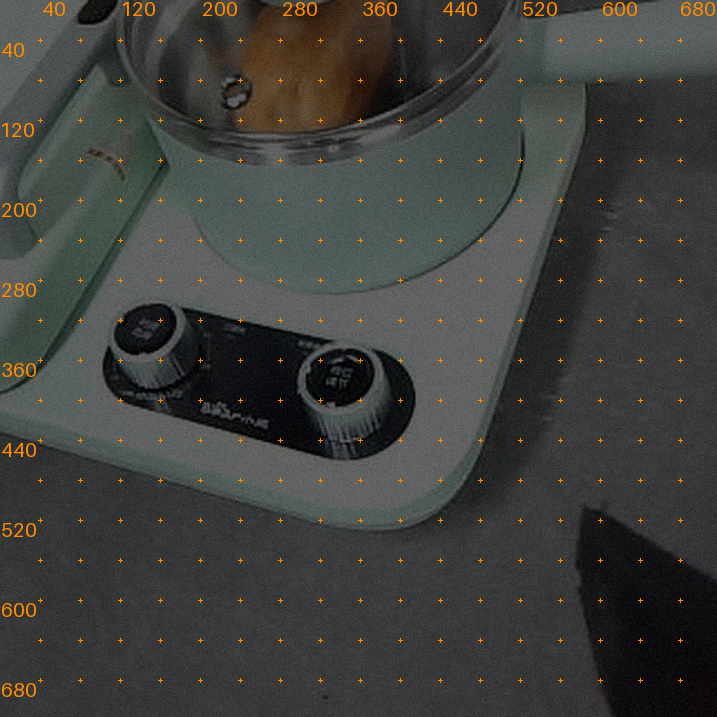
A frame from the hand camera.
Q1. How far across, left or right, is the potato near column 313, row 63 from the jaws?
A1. Probably 15 mm right.

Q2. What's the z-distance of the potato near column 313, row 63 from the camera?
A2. The depth is 389 mm.

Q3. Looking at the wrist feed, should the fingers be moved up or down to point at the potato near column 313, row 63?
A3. Go up.

